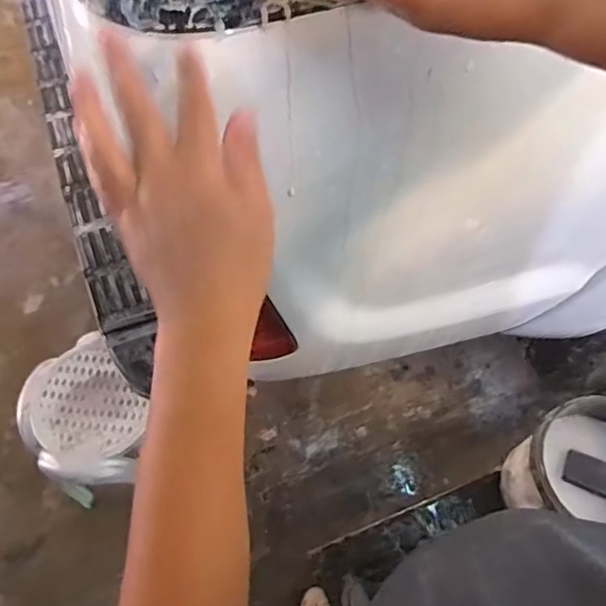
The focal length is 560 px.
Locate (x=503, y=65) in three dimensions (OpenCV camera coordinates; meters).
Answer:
(0.149, -0.176, 0.424)

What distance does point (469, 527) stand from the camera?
472mm

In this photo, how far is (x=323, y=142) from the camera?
434 mm

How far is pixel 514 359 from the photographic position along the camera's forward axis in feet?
5.331

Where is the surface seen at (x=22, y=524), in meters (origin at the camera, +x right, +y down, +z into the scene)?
(-0.780, 0.617, 1.528)

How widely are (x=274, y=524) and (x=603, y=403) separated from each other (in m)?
0.856

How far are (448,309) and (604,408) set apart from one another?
1.273 feet

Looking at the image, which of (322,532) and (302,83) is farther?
(322,532)

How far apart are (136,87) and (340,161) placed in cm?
18.1

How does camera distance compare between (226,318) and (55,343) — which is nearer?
(226,318)

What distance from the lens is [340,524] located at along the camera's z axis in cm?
141.6

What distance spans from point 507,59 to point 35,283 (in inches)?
69.98

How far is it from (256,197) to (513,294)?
1.916 ft

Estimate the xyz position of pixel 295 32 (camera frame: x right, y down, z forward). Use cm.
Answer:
(-0.5, -17.2, 36.4)

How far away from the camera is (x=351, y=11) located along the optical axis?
14.37 inches

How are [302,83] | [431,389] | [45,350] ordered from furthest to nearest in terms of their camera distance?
[45,350] → [431,389] → [302,83]

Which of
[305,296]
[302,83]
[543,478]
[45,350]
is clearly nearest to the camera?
[302,83]

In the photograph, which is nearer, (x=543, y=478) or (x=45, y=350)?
(x=543, y=478)

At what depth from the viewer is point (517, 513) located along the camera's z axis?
45.7 cm

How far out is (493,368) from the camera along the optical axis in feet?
5.360

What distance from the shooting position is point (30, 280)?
1.859m

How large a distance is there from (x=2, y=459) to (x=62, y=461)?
0.584 metres

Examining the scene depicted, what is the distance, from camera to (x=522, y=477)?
39.27 inches
